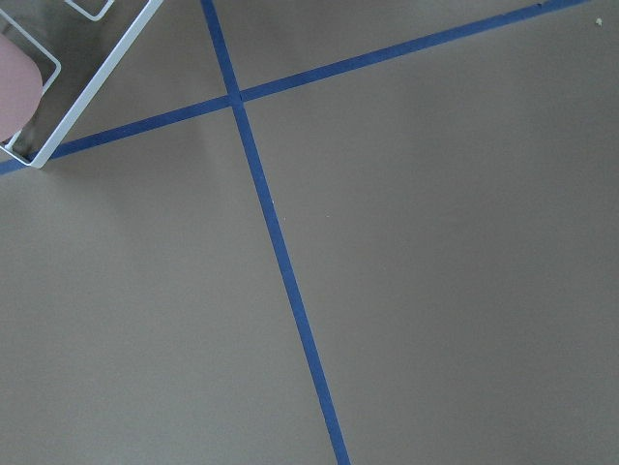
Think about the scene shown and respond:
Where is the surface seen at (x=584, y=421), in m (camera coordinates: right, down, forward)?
(0.230, 0.156, 0.375)

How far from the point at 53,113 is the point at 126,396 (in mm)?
241

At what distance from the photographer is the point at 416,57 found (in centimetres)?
37.6

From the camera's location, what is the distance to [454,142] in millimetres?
376

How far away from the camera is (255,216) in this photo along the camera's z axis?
0.374m

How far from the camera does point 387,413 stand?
373mm

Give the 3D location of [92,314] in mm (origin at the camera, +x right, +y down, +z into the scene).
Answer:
(-180, 65, 371)

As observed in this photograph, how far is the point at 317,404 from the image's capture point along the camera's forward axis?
373 mm

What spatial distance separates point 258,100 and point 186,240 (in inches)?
5.16

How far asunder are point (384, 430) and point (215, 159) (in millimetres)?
265

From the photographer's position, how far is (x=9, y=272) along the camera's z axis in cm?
37.1

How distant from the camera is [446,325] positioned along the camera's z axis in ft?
1.229

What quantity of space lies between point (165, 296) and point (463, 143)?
0.913 ft

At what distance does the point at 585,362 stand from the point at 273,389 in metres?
0.262

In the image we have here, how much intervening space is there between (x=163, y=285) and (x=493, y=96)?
1.038 feet

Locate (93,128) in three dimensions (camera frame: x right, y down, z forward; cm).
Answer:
(-18.0, -8.8, 37.3)

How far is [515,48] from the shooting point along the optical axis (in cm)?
37.7

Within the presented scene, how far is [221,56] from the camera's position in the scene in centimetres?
37.4
